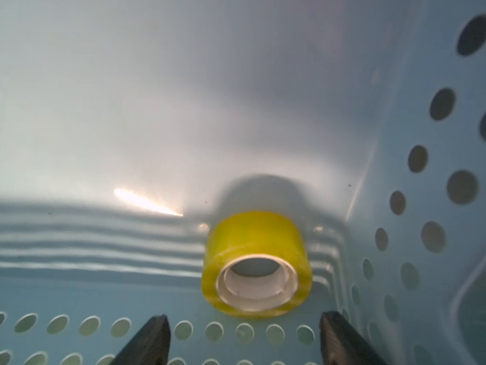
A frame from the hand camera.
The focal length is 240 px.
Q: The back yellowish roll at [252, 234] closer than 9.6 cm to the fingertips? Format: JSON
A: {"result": true}
